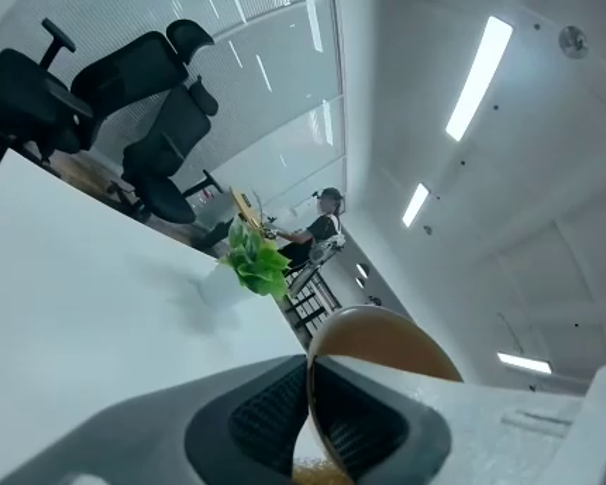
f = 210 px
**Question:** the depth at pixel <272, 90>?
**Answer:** 1.75 meters.

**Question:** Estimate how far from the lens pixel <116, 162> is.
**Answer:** 1.39 meters.

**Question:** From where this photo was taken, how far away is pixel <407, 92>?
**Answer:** 2.21 meters.

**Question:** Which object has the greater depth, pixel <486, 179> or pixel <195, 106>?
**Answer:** Pixel <486, 179>.

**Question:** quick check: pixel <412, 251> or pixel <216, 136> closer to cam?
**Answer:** Pixel <216, 136>.

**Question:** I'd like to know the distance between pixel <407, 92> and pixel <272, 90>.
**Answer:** 1.72 meters.

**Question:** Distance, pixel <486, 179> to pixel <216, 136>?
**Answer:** 3.29 meters.

